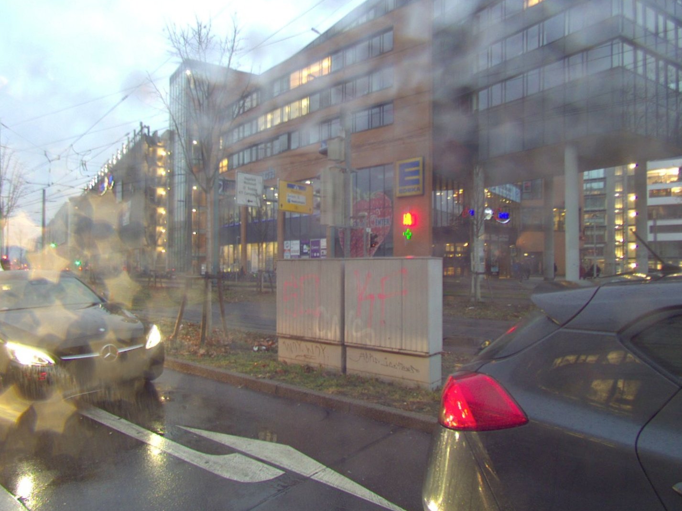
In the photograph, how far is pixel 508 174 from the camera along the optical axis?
44.9 metres

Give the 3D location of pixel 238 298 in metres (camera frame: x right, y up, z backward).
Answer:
(-5.32, -2.20, -24.43)

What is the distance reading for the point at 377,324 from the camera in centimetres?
569

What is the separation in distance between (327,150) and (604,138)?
30557 millimetres

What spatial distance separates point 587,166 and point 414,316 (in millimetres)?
42360

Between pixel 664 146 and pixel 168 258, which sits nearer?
pixel 664 146

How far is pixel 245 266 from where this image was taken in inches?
2229

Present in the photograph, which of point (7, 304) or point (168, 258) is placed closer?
point (7, 304)

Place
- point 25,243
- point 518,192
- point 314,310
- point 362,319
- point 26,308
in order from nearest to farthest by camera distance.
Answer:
point 362,319
point 314,310
point 26,308
point 25,243
point 518,192

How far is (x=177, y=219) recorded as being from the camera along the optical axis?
65772mm

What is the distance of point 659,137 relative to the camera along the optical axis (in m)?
34.3

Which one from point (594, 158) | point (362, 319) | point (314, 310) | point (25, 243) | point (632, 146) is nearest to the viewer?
point (362, 319)

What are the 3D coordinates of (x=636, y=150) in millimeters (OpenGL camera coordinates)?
(21221, 7410, -36933)

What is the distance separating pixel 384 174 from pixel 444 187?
38.3ft

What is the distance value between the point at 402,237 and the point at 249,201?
15.5 metres

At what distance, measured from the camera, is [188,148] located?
7.66m

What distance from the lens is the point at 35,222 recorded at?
45.4 metres

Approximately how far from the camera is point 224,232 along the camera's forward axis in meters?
61.2

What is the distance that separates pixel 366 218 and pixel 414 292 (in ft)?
13.0

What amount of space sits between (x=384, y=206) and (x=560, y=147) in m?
14.0

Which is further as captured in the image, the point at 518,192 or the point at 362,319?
the point at 518,192

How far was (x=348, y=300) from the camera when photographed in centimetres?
598

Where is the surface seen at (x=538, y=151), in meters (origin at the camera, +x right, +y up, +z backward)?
(14.33, 7.41, -36.59)
